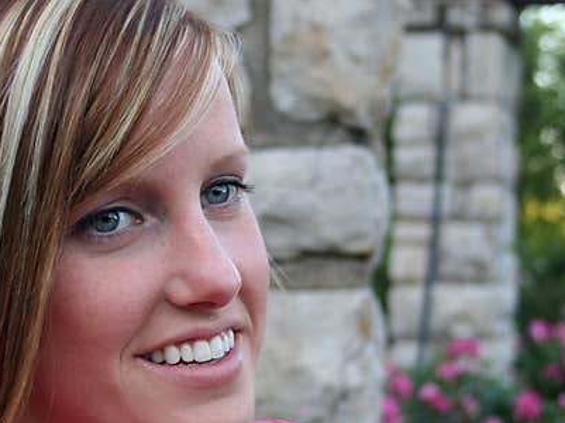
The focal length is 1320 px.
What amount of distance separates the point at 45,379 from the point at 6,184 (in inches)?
7.5

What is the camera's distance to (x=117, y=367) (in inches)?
45.2

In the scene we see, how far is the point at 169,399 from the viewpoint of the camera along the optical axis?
1160mm

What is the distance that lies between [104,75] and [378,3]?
4.52 feet

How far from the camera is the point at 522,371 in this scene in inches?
357

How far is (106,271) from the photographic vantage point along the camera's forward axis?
3.74 ft

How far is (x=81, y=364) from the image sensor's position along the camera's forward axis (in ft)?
3.77

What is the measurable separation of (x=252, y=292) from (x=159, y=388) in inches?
5.9

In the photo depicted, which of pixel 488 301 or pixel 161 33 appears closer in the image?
pixel 161 33

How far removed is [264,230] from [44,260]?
1.32 meters

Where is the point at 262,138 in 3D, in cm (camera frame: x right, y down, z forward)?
(-4, -13, 244)

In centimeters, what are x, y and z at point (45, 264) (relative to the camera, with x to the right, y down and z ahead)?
(-20, 4, 110)

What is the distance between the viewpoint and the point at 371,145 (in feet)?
8.25

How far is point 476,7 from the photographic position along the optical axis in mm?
7491

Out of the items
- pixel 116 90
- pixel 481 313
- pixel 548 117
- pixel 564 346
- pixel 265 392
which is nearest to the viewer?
pixel 116 90

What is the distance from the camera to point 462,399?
516 cm

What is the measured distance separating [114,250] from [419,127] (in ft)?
22.1

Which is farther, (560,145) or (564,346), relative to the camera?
(560,145)

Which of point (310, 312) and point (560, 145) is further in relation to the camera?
point (560, 145)

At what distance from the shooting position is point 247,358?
1233 mm

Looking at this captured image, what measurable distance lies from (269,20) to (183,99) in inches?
51.2

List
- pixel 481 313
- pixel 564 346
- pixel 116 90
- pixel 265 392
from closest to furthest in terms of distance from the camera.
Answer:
pixel 116 90
pixel 265 392
pixel 481 313
pixel 564 346

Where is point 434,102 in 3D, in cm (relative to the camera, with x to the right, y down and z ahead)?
(88, -63, 777)
